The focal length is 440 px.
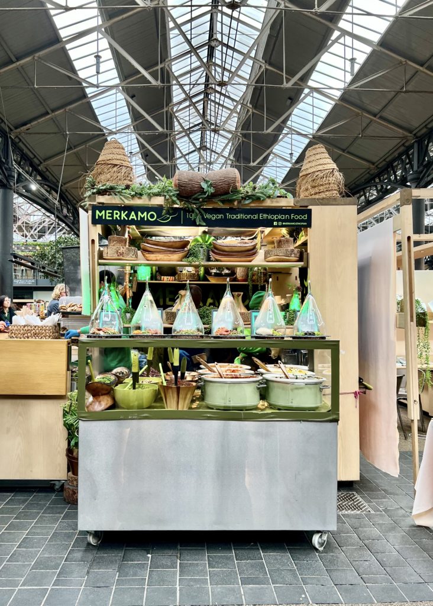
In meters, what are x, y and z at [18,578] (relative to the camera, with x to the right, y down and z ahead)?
(-1.05, 1.47, 2.32)

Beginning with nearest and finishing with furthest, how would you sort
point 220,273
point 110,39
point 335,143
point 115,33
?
point 220,273
point 110,39
point 115,33
point 335,143

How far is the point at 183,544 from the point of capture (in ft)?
8.78

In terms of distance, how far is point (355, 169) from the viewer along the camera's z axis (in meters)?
13.0

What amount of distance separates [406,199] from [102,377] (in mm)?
2549

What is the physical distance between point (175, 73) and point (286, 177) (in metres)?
6.13

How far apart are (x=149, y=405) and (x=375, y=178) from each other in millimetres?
12206

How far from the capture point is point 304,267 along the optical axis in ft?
12.3

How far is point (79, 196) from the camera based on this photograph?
16750 mm

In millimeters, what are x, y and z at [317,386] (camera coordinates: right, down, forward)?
(636, 524, 2754)

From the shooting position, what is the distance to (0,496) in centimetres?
336

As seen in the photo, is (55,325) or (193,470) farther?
(55,325)

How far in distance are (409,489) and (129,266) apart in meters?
3.29

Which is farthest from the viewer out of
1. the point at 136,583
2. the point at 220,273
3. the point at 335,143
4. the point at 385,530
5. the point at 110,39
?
the point at 335,143

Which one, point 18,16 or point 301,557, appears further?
point 18,16

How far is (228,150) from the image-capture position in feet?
56.0

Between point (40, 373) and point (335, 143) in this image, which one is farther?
point (335, 143)

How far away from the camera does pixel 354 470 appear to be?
3.62 meters

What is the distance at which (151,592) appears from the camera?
7.29 ft

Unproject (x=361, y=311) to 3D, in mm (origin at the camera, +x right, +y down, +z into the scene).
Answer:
(1312, 78, 3961)

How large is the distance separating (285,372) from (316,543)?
3.36ft

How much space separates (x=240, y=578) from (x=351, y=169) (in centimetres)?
1269

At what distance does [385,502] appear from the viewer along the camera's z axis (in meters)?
3.38
